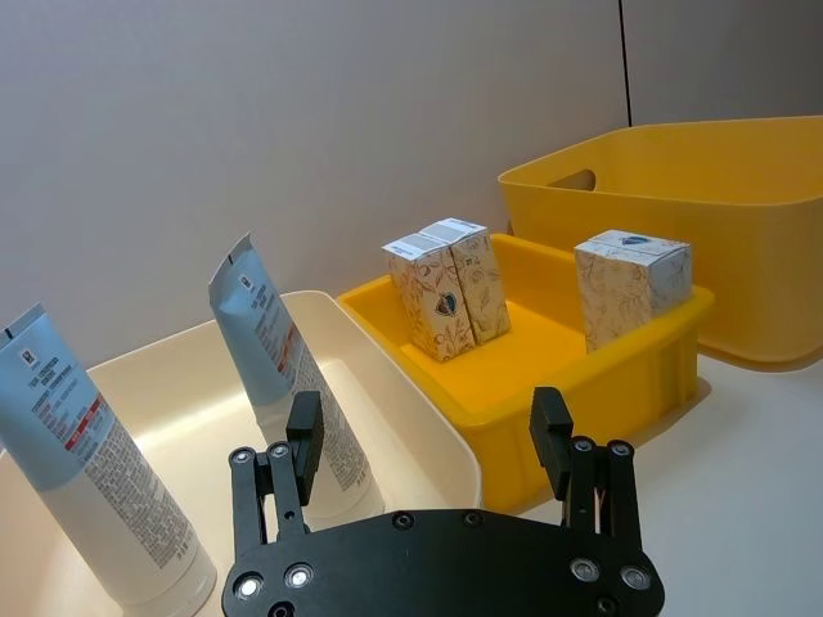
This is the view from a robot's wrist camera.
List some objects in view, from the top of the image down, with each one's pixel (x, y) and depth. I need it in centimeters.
1. small yellow bin: [747, 196]; 48.1 cm
2. floral cardboard box: [472, 252]; 41.0 cm
3. floral cardboard box: [422, 269]; 39.9 cm
4. floral cardboard box: [625, 280]; 29.7 cm
5. blue and white tube: [271, 357]; 23.4 cm
6. small yellow bin: [621, 388]; 28.3 cm
7. white plastic bin: [181, 397]; 45.7 cm
8. blue and white tube: [57, 427]; 22.2 cm

